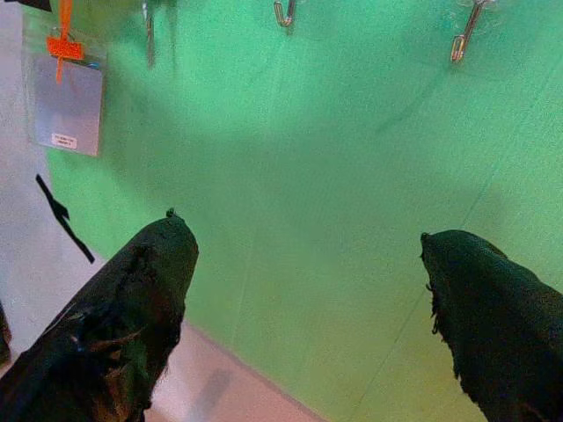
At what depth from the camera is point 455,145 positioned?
0.175m

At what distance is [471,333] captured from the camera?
0.077 m

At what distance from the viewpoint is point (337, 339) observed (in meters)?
0.266

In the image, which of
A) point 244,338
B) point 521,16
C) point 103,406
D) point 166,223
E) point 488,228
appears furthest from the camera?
point 244,338

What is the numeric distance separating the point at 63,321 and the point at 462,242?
0.087m

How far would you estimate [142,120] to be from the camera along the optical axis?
28.4cm

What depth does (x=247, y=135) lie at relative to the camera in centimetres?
23.8

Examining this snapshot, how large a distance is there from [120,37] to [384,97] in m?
0.198

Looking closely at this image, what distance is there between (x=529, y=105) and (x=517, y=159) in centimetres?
2.4

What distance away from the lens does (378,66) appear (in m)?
0.180

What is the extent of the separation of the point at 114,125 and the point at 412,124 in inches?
9.60

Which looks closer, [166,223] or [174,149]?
[166,223]

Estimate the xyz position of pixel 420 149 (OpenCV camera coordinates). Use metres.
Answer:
(0.072, -0.030, 0.184)

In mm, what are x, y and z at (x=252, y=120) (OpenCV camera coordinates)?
(-19, -57, 232)

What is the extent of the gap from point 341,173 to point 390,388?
16.1 centimetres

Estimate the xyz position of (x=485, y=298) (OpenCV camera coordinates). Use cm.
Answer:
(4.2, 1.9, 7.4)

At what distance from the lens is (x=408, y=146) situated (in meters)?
0.187

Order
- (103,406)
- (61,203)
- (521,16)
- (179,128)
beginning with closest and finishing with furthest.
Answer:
(103,406), (521,16), (179,128), (61,203)

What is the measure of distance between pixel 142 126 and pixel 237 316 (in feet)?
0.604

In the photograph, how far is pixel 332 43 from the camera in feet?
0.615

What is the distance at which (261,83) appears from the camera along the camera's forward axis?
218 mm

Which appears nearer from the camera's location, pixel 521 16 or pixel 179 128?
pixel 521 16

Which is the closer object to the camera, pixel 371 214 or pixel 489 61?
pixel 489 61
